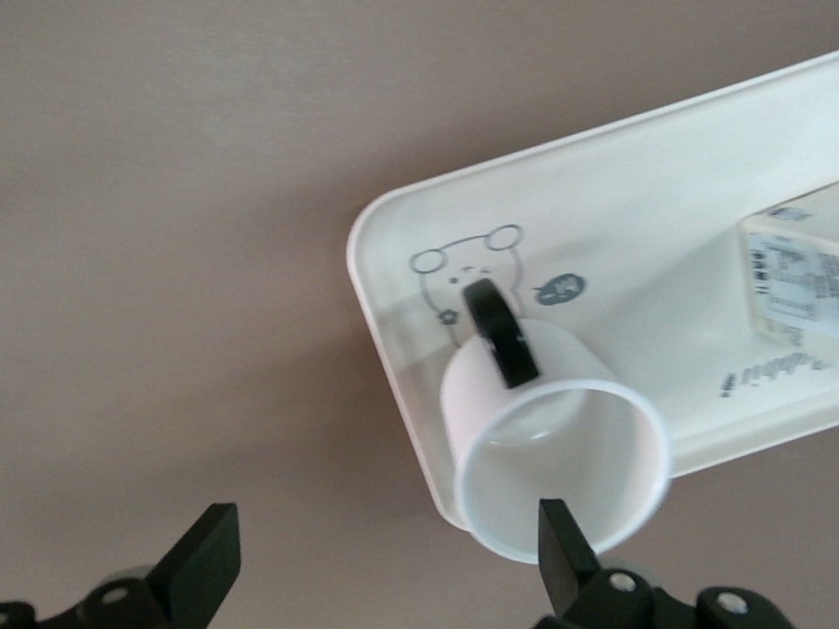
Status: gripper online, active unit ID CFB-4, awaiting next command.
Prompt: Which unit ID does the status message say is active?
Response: The active unit ID is CFB-4.

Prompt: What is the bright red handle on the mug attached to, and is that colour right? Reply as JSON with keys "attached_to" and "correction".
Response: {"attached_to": "the side of the white mug", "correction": "The handle is black, not bright red."}

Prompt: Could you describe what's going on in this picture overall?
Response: A white mug with a black handle lies on its side at the corner of a white tray decorated with a simple cartoon animal drawing. A pale box with a printed label sits on the tray at the right, and the tray rests on a plain brownish-grey surface. Two black gripper fingers reach in from the bottom edge.

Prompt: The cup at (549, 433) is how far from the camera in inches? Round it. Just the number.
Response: 12

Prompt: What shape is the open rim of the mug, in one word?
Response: Round

